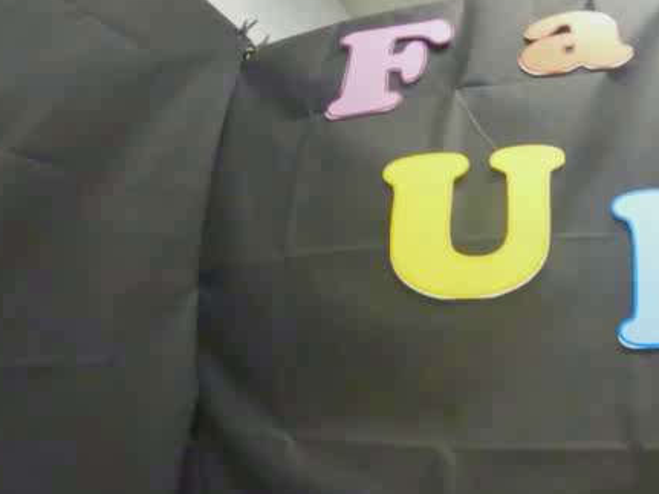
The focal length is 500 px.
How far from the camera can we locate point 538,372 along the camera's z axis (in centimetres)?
80.1

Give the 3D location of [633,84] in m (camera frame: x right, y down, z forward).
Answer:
(0.643, -0.482, 0.944)

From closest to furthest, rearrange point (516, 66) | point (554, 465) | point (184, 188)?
point (554, 465) < point (516, 66) < point (184, 188)

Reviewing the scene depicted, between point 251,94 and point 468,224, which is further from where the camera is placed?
point 251,94

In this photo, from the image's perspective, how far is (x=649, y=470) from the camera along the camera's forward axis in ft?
2.104

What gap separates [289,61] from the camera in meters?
1.419

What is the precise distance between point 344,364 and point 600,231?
0.595 metres

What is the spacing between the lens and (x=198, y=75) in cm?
133.3

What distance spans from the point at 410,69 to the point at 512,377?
92.1cm

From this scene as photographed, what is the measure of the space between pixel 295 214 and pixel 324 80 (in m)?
0.481

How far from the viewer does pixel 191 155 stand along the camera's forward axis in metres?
1.311

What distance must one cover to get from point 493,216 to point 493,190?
6.9 cm

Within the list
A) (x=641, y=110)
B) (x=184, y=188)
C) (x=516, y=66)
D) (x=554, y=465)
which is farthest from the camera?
(x=184, y=188)

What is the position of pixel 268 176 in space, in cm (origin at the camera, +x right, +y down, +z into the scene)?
(-16.6, -20.7, 125.6)

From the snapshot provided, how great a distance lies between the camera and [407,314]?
95.1 cm

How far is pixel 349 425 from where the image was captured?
918 millimetres

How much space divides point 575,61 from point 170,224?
1.072 metres

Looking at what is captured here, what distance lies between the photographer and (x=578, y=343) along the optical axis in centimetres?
79.0

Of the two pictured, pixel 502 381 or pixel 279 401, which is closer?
pixel 502 381

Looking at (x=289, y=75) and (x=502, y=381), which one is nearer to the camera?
(x=502, y=381)

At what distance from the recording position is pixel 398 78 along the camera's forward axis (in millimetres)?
1239

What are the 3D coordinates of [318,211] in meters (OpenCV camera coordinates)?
(-0.028, -0.092, 1.139)

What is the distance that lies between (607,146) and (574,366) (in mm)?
547
